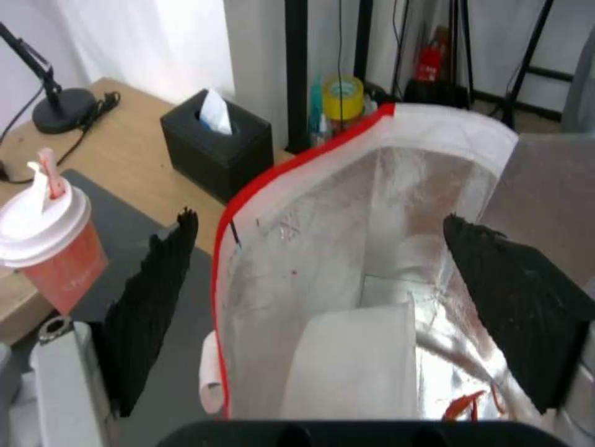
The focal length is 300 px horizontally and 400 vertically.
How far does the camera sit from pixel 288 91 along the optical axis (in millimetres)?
798

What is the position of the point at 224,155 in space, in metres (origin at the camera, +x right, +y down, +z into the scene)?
(-0.140, -0.095, 0.558)

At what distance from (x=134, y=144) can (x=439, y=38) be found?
2498 millimetres

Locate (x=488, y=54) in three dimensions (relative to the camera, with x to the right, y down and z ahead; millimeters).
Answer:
(1452, -981, 2309)

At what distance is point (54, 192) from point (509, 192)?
45.2cm

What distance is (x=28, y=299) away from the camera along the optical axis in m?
0.405

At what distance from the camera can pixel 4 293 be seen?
46.8 centimetres

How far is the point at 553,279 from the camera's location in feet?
0.265

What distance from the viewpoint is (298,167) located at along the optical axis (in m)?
0.219

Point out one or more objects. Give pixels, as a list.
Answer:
- white bowl (353, 366)

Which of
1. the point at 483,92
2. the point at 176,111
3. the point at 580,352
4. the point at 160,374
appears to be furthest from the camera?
the point at 483,92

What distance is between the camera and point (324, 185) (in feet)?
0.776

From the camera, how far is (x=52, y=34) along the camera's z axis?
3.176ft

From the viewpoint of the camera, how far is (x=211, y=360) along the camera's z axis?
0.178 metres

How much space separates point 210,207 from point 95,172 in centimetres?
29.6

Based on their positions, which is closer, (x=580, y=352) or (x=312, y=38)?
(x=580, y=352)

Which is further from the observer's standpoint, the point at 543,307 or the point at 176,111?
the point at 176,111

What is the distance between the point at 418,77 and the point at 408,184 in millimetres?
2413
